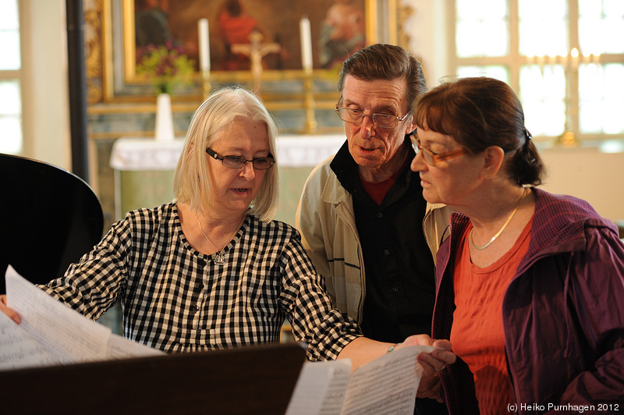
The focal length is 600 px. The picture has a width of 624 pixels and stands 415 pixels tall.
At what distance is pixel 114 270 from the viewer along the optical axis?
1625 mm

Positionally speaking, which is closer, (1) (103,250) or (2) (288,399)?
(2) (288,399)

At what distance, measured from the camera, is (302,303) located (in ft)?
5.36

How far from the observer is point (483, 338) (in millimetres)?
1435

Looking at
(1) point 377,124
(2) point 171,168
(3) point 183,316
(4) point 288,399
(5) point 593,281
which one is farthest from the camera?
(2) point 171,168

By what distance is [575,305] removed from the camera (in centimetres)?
127

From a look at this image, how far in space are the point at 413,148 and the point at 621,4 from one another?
560 centimetres

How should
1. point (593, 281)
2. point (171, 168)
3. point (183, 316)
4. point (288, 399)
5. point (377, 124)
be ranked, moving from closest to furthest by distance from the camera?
point (288, 399) < point (593, 281) < point (183, 316) < point (377, 124) < point (171, 168)

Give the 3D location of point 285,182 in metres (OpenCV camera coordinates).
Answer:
(-0.21, -0.20, 4.76)

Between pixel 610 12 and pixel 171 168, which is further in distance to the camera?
pixel 610 12

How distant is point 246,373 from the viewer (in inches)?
36.5

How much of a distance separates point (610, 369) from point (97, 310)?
124cm

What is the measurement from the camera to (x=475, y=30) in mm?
6285

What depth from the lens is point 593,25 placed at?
20.9ft

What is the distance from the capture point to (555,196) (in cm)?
141

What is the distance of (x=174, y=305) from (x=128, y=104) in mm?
4409

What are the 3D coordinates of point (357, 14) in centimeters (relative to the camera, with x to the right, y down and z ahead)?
(44, -187, 576)

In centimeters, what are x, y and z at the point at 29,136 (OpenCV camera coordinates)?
(-279, -70, 588)

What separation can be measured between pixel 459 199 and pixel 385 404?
52cm

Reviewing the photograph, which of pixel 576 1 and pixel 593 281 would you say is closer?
pixel 593 281

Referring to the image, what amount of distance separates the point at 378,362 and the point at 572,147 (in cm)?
503

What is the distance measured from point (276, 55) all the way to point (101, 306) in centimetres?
449

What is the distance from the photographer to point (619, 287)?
121 centimetres
